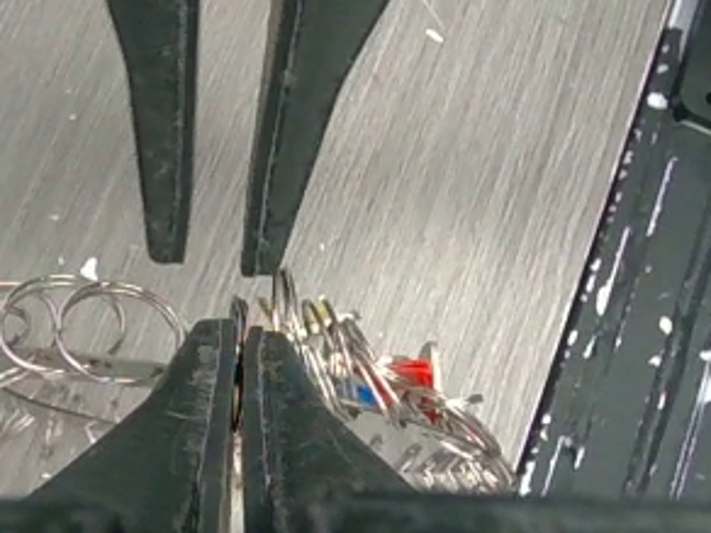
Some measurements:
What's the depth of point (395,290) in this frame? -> About 0.406 m
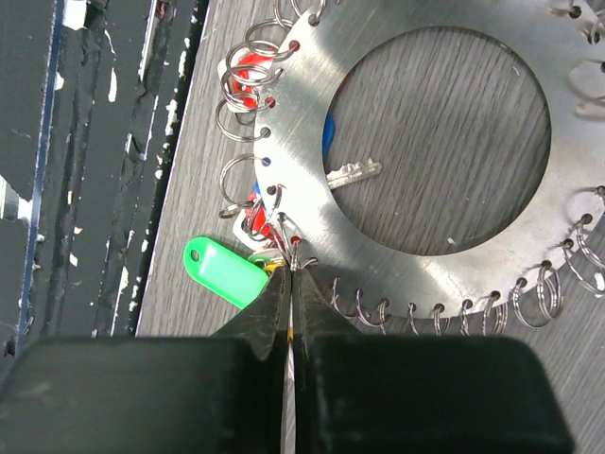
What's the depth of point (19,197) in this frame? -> About 0.184 m
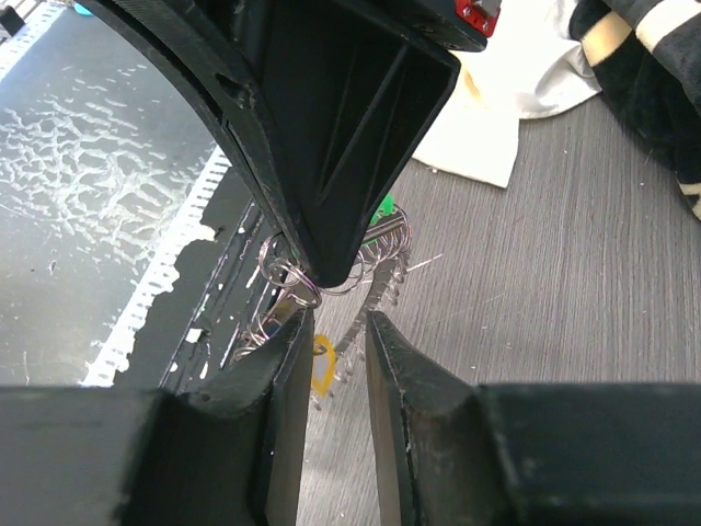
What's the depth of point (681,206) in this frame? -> About 0.382 m
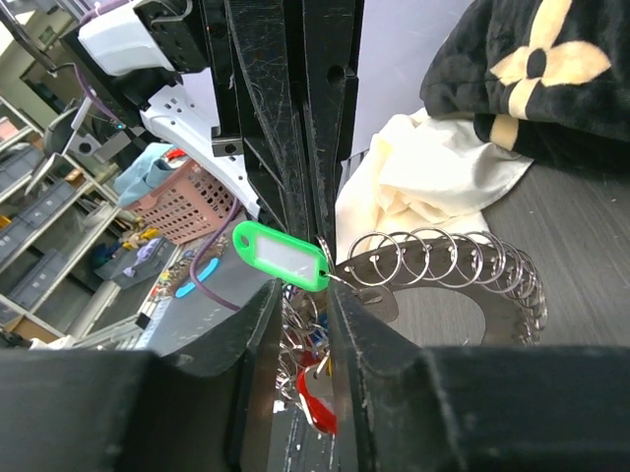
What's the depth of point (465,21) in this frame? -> About 0.469 m
